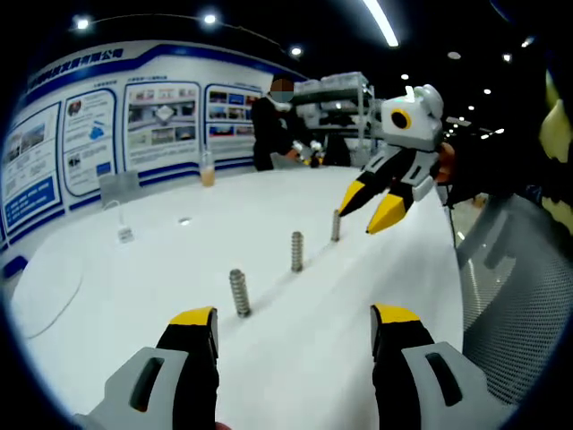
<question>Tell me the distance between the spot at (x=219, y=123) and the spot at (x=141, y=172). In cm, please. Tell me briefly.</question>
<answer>The 3D distance between the spot at (x=219, y=123) and the spot at (x=141, y=172) comes to 114.5 centimeters.</answer>
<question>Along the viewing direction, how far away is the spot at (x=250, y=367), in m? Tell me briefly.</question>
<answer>The spot at (x=250, y=367) is at a depth of 0.127 meters.</answer>
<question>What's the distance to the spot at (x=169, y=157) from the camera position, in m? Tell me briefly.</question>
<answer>Relative to the camera, the spot at (x=169, y=157) sits at a depth of 1.725 meters.</answer>
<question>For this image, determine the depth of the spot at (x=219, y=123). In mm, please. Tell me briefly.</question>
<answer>The distance between the lens and the spot at (x=219, y=123) is 2082 millimeters.</answer>
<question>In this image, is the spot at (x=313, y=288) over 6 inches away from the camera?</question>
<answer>yes</answer>
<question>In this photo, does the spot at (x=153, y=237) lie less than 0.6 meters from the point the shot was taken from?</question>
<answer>yes</answer>
